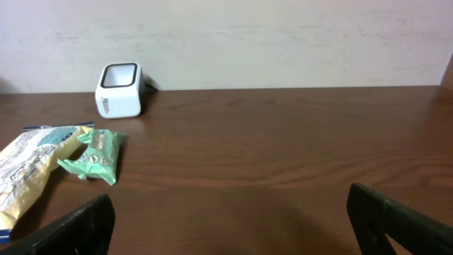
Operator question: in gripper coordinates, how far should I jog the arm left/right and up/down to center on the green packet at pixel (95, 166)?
The gripper should go 185mm left and 115mm down.
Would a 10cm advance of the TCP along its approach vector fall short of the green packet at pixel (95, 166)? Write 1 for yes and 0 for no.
1
